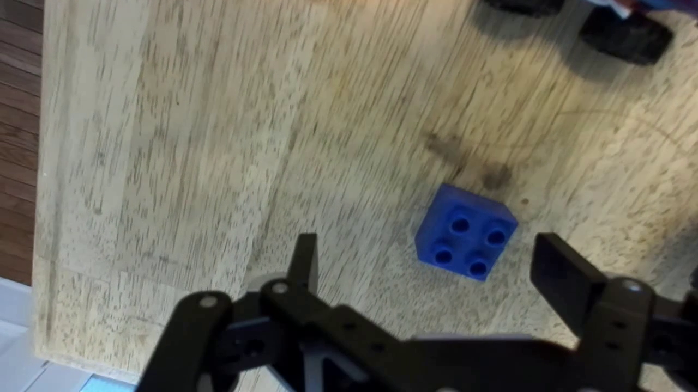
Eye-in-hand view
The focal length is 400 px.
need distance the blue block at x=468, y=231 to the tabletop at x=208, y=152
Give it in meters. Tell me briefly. I'd say 0.117 m.
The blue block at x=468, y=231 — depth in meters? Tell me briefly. I'd say 0.162 m.
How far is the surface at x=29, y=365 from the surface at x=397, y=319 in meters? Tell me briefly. Just about 1.432 m.
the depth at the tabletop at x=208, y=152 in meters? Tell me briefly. Roughly 0.177 m from the viewpoint.
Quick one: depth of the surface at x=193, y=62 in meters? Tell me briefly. About 0.161 m from the camera.
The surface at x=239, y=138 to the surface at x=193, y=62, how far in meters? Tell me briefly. It's about 0.035 m.
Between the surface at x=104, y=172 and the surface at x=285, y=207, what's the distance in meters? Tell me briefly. Close to 0.083 m.
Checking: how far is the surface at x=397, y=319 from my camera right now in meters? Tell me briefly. That's 0.212 m.
